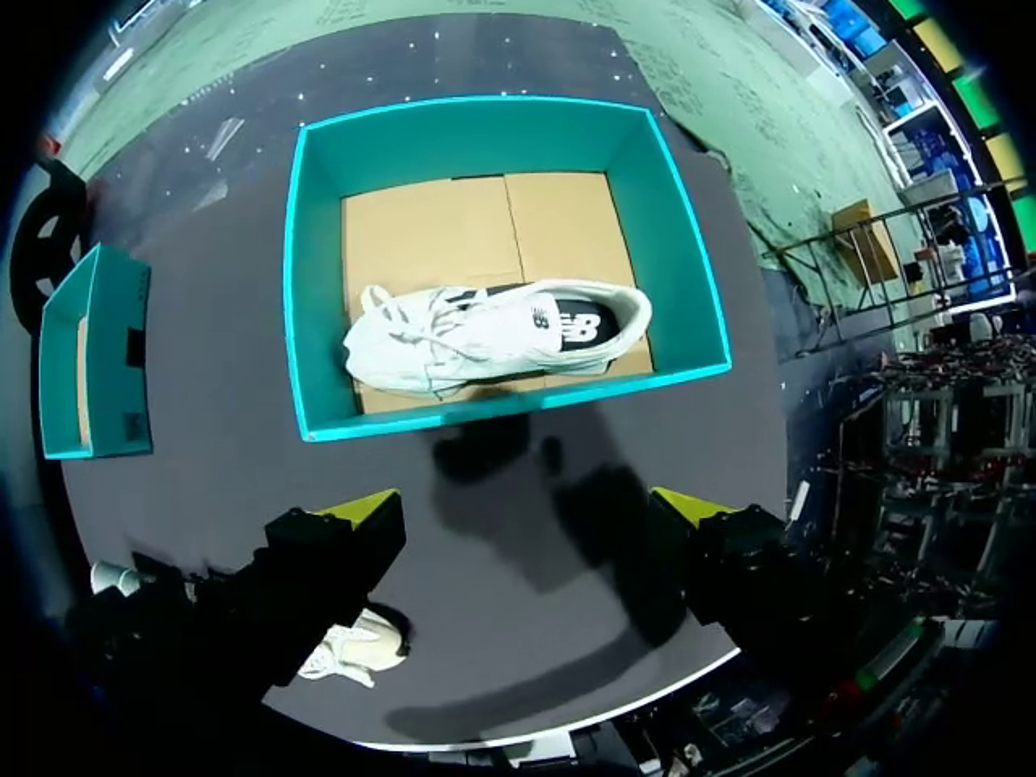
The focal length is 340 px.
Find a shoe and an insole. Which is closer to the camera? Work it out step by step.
Shoe: at (423, 343), depth ≈ 28.4 cm
Insole: at (588, 322), depth ≈ 34.5 cm
Depths: 28.4 < 34.5
Closer to the camera: shoe
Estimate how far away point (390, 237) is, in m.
0.360
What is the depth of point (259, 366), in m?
0.328
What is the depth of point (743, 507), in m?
0.437
